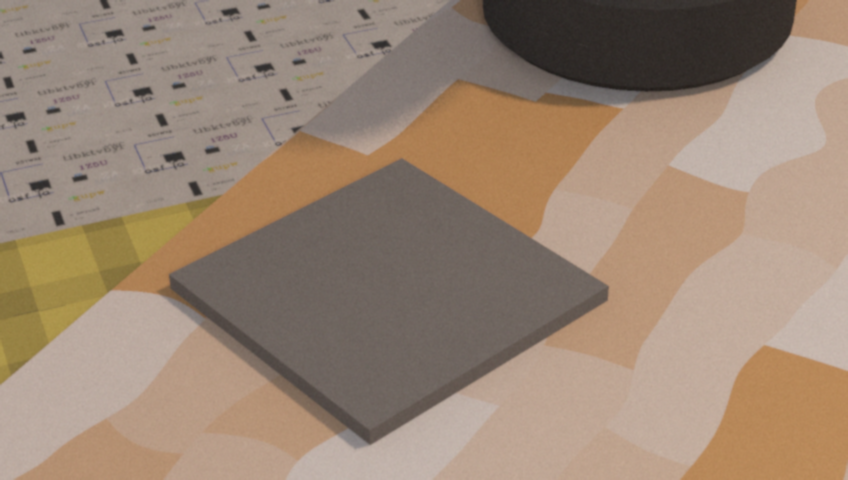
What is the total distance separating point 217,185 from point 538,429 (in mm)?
1578

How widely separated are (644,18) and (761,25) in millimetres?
41

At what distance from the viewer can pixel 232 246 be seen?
0.463 metres

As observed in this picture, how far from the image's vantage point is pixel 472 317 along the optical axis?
1.434 ft

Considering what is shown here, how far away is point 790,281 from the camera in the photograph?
1.496 ft

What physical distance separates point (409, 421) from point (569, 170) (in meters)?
0.117

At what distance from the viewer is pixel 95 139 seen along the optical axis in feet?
6.704

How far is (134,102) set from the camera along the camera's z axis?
2.110 metres

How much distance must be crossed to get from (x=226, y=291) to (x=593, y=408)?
10.1 cm

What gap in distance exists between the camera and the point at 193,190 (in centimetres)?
195.5

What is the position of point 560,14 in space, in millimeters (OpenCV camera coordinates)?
(42, -69, 524)

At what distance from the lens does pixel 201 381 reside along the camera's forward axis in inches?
16.75

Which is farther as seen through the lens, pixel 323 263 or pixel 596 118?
pixel 596 118

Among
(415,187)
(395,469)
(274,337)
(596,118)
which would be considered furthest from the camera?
(596,118)

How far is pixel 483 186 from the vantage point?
49.3cm

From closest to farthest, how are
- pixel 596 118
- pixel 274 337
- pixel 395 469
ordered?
pixel 395 469 → pixel 274 337 → pixel 596 118

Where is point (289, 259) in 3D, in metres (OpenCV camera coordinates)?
(-0.036, 0.005, 0.458)

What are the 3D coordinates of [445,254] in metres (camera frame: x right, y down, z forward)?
(0.006, 0.004, 0.459)

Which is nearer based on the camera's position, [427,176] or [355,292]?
[355,292]

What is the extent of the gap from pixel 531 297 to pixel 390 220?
5.1cm

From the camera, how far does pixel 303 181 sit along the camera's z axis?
1.627 ft

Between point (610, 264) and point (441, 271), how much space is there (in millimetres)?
47
